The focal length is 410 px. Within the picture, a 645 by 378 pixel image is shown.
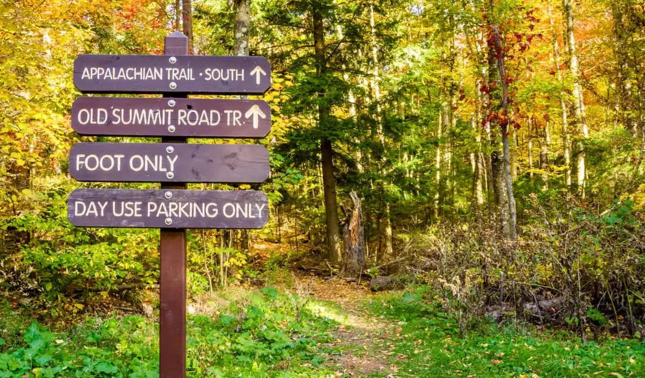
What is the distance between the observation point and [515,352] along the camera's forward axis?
464cm

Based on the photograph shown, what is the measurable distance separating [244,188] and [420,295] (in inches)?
168

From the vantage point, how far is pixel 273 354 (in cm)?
495

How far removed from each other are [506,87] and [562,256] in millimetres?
4875

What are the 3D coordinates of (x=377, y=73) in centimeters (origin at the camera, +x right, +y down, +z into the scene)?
(186, -387, 1387)

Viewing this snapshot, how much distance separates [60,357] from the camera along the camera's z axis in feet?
13.3

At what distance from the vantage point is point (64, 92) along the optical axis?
930 centimetres

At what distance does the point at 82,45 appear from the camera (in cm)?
1099

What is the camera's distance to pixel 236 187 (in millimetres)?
9578

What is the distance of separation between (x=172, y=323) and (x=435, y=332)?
4.14m

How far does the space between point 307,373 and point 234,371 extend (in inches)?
31.5

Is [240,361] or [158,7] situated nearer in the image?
[240,361]

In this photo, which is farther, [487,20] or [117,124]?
[487,20]

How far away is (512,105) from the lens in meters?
8.98

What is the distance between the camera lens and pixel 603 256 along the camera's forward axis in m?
5.67

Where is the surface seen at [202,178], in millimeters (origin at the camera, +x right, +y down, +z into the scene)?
(-928, -83, 3184)

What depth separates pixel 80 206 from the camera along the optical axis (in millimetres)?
3102

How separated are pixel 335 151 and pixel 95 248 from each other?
27.2 ft

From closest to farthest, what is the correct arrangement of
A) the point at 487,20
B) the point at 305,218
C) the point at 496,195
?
the point at 487,20, the point at 496,195, the point at 305,218

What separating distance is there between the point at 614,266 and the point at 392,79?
915cm

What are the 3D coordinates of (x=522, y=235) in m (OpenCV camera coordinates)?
(5.23, 1.22, 10.76)

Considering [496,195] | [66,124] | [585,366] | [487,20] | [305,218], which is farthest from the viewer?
[305,218]

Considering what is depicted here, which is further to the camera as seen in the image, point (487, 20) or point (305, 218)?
point (305, 218)
